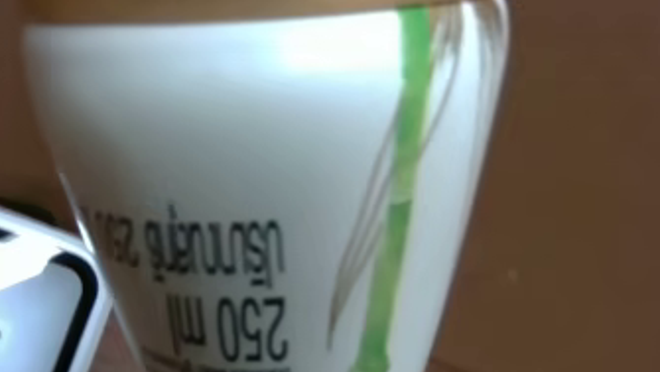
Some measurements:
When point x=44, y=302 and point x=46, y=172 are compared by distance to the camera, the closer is point x=44, y=302.
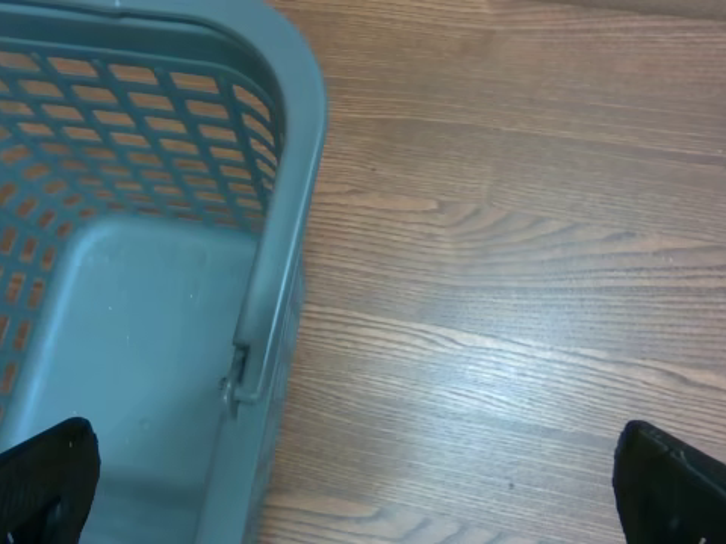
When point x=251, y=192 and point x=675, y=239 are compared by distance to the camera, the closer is point x=251, y=192.
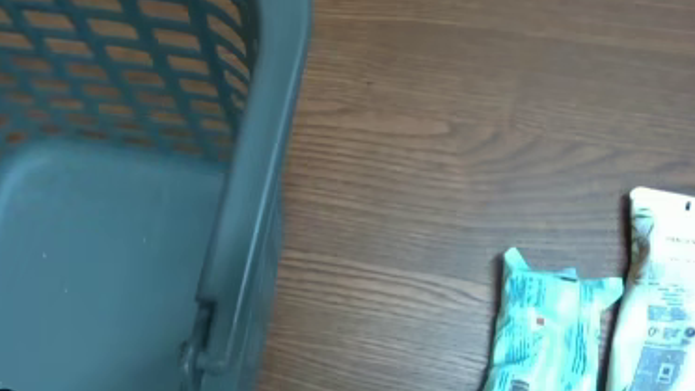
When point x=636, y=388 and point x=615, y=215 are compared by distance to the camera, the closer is point x=636, y=388.
